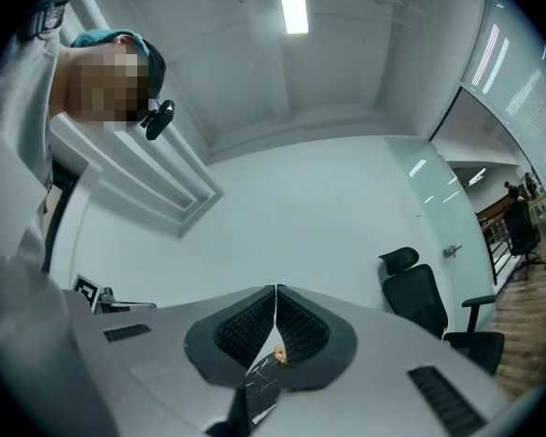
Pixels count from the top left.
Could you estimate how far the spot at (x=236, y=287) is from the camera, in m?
1.038 meters
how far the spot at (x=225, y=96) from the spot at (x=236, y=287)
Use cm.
222.9 centimeters
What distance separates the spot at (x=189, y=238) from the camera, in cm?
128.0 centimeters
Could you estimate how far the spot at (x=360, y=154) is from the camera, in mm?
1283 millimeters
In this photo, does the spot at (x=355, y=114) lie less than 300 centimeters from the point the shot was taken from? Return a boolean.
True
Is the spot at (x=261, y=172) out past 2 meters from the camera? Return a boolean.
False
